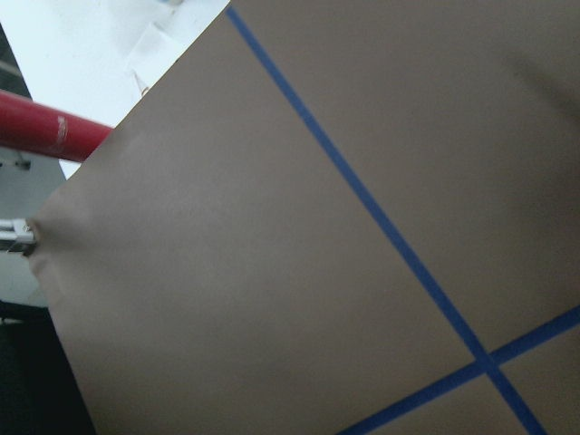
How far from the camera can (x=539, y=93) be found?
286mm

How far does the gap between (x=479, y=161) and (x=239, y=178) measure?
0.666 feet

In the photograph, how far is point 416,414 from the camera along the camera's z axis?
1.003 feet

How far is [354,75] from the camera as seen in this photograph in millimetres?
348

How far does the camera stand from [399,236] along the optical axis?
1.053 ft

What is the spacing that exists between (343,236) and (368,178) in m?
0.051

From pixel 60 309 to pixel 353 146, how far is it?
1.261ft

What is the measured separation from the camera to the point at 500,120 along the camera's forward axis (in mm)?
296

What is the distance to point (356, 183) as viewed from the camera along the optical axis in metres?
0.340

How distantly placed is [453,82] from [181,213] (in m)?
0.269

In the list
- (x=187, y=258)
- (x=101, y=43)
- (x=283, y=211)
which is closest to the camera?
(x=283, y=211)

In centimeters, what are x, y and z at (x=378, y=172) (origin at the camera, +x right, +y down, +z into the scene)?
(6.9, -3.7, 33.2)

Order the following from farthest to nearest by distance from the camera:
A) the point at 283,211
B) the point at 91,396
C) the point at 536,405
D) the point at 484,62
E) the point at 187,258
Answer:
the point at 91,396
the point at 187,258
the point at 283,211
the point at 484,62
the point at 536,405

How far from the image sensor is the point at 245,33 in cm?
40.0

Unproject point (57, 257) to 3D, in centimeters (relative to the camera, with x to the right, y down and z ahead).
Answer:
(-27.4, 4.5, 49.6)

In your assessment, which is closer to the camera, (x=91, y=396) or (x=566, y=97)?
(x=566, y=97)

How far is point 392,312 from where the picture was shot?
31.9 centimetres

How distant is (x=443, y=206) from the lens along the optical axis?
1.012 ft

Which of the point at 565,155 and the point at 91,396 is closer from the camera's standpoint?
the point at 565,155

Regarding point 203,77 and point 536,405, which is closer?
point 536,405

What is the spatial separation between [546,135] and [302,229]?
0.624 ft

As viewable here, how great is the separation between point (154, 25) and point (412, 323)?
0.499 meters

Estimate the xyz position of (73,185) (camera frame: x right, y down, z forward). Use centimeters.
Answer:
(-25.2, -4.0, 49.0)
